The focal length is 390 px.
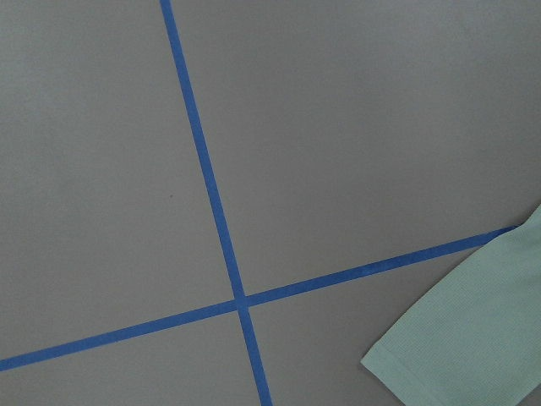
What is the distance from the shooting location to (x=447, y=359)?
1.140ft

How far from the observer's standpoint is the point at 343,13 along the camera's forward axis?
1.263ft

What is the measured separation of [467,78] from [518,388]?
0.287 m

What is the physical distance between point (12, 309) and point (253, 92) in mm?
302

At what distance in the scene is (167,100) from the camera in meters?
0.379

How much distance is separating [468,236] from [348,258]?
0.112 metres

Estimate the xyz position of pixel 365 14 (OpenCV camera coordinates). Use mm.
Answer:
(93, -186, 384)

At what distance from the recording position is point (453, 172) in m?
0.367

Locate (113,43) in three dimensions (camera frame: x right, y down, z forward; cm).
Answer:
(-15.5, -15.9, 38.6)

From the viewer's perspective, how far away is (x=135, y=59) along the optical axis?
0.384 m

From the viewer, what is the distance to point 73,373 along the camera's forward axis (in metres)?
0.355

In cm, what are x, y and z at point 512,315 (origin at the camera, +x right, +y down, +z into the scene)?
(21.6, 9.8, 35.1)

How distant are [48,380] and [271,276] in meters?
0.223

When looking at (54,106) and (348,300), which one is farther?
(54,106)

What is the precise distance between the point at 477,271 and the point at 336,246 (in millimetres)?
128

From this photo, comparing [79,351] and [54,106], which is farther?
[54,106]

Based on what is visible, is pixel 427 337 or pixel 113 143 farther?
pixel 113 143

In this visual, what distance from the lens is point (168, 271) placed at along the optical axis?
0.363 meters

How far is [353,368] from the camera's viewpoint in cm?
35.1

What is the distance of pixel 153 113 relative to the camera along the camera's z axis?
0.378m

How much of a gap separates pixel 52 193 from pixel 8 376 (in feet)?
0.564
